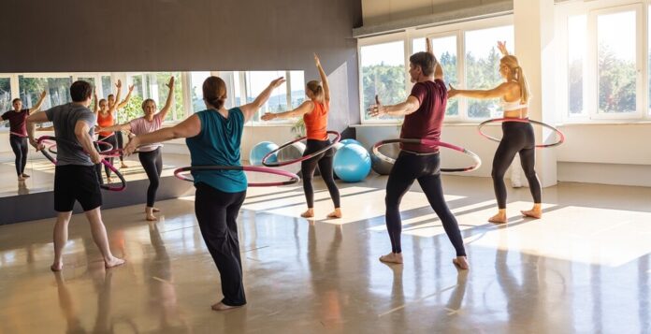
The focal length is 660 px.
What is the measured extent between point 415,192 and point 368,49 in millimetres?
4148

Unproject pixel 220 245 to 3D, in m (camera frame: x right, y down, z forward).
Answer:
(-0.65, 0.49, 4.08)

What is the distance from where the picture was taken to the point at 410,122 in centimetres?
477

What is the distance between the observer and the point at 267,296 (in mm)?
4434

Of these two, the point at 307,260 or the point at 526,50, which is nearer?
the point at 307,260

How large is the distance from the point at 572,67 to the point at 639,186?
6.50ft

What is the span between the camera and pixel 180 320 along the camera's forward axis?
404cm

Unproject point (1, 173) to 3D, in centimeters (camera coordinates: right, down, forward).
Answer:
(-387, 8, 782)

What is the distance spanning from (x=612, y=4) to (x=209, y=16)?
5.64m

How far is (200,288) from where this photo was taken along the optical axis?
186 inches

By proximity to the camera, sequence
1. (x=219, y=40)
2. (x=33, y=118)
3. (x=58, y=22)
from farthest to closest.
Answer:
1. (x=219, y=40)
2. (x=58, y=22)
3. (x=33, y=118)

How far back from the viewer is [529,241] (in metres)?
5.64

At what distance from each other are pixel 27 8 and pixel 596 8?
742 cm

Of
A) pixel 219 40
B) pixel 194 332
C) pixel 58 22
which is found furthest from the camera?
pixel 219 40

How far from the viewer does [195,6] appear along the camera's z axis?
9.42 metres

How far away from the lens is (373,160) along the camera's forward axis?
36.5ft

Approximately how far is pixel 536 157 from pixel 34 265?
6.40m

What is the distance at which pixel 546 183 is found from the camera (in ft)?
29.5

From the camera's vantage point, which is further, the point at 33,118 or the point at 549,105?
the point at 549,105

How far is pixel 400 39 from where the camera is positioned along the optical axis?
1173 cm

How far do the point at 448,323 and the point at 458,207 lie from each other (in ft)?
13.3

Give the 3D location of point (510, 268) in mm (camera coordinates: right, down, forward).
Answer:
(1354, 747, 4801)

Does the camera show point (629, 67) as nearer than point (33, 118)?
No
